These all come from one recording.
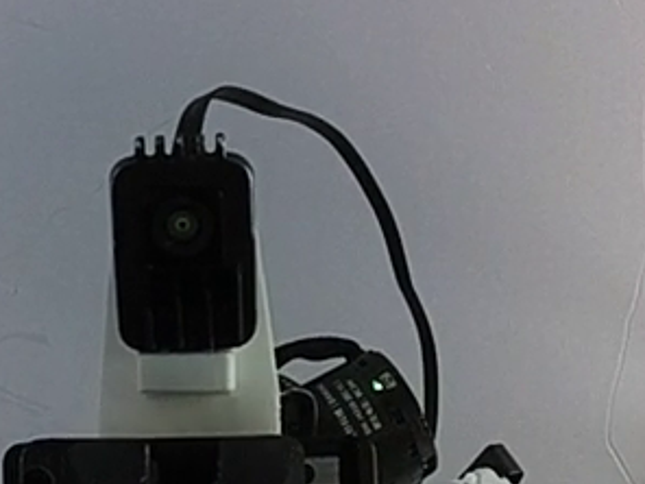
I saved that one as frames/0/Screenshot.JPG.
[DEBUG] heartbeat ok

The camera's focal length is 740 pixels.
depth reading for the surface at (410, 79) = 0.660 metres.
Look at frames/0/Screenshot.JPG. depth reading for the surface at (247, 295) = 0.186 metres.
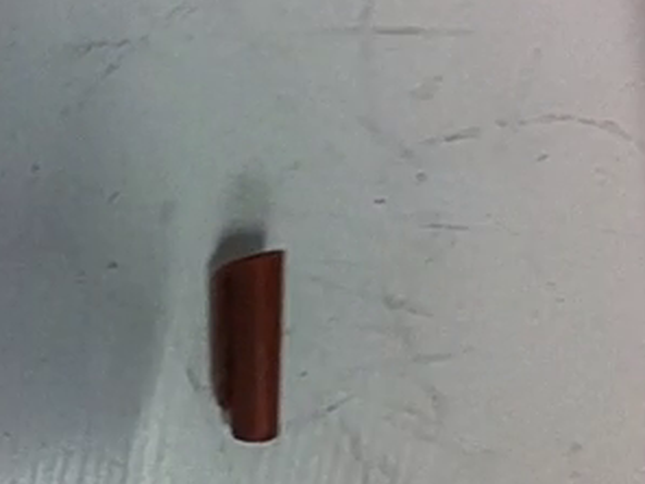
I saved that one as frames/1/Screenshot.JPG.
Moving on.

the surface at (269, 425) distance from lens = 0.161 metres.
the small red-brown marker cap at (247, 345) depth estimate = 0.158 metres.
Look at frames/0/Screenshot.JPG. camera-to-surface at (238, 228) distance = 0.183 metres.
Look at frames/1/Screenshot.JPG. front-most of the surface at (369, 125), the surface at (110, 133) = The surface at (110, 133).
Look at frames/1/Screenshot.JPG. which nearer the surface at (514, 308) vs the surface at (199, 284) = The surface at (199, 284).
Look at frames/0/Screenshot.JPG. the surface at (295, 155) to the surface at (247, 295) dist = 0.490 metres.
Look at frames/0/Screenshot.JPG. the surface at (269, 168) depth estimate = 0.656 metres.
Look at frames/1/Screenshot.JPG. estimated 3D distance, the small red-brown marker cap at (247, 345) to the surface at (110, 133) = 0.054 metres.
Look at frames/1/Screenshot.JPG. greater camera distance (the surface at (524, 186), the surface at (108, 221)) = The surface at (524, 186).
